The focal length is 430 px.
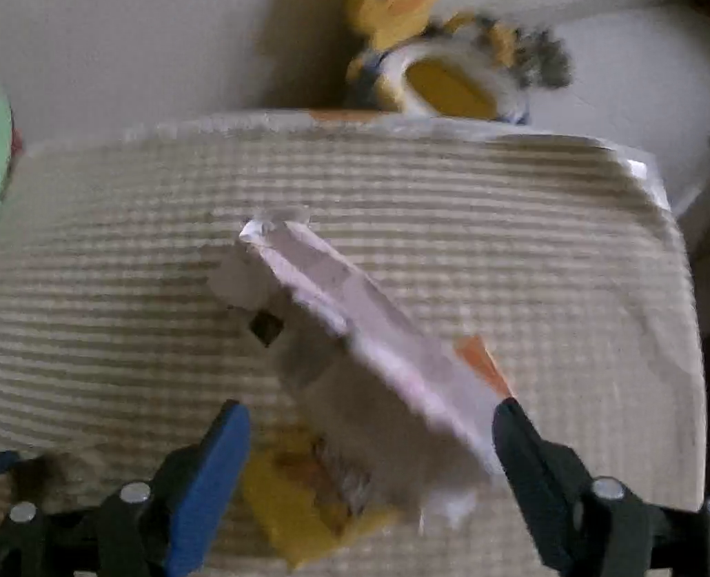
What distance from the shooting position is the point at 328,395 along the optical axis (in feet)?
0.576

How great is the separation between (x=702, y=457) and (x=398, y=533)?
22.4 cm

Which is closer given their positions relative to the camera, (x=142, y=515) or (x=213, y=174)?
(x=142, y=515)

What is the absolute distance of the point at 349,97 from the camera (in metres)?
0.667

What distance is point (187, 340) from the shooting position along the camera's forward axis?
0.755 feet

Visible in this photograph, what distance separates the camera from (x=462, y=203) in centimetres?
26.0

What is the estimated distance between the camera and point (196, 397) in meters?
0.220

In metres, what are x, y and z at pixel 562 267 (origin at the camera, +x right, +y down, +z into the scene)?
(0.132, -0.014, 0.248)

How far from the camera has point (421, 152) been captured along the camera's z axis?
0.271 meters

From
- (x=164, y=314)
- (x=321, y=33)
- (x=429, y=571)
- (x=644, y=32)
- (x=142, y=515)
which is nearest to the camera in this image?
(x=142, y=515)

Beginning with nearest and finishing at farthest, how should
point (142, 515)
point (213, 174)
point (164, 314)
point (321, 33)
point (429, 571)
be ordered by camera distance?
point (142, 515) → point (429, 571) → point (164, 314) → point (213, 174) → point (321, 33)

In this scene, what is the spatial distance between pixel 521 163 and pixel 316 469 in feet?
0.760

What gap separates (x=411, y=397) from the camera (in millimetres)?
149

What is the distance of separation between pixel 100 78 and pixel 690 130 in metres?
1.393

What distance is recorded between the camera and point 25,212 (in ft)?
0.834

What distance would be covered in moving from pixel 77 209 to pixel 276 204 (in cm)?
15.2

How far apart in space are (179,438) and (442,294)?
17.1 cm

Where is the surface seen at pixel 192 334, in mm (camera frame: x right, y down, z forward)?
(-94, 26, 231)

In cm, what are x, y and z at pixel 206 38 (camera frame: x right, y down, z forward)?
(-22.7, -37.6, 53.3)

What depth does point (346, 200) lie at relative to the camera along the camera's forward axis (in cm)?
25.9

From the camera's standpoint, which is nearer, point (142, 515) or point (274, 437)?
point (142, 515)

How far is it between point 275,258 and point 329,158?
103 mm

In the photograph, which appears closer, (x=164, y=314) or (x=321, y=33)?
(x=164, y=314)
